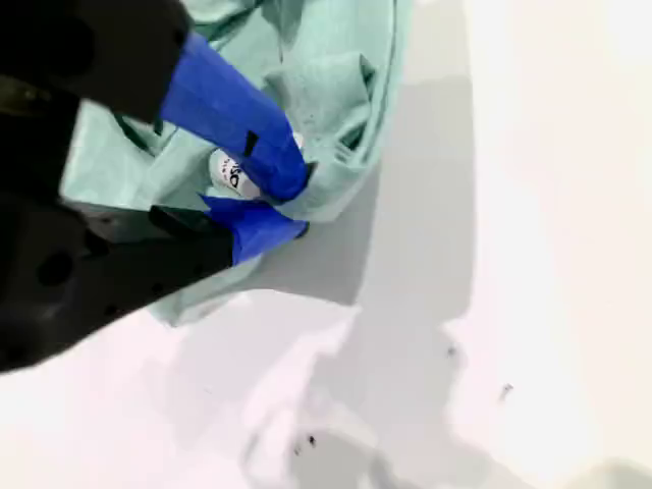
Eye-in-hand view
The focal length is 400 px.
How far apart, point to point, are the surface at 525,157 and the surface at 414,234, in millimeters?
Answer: Roughly 37 mm
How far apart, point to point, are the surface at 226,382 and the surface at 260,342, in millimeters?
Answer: Roughly 28 mm
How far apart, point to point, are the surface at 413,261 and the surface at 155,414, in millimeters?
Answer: Roughly 156 mm
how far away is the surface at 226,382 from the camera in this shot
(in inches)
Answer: Roughly 6.7 in
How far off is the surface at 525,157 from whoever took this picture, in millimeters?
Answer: Roughly 104 mm
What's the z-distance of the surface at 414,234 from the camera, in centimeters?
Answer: Roughly 12.2 cm
